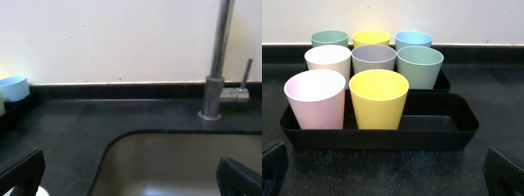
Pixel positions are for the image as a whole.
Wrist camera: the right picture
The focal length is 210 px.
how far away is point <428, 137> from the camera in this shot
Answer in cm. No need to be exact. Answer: Approx. 26 cm.
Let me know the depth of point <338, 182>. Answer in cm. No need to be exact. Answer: Approx. 24 cm.
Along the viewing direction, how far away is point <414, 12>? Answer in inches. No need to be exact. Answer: Approx. 18 in.
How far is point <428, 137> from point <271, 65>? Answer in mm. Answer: Approx. 406 mm.
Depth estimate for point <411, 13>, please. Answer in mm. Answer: Approx. 449 mm.
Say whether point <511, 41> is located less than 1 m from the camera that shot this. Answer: Yes.
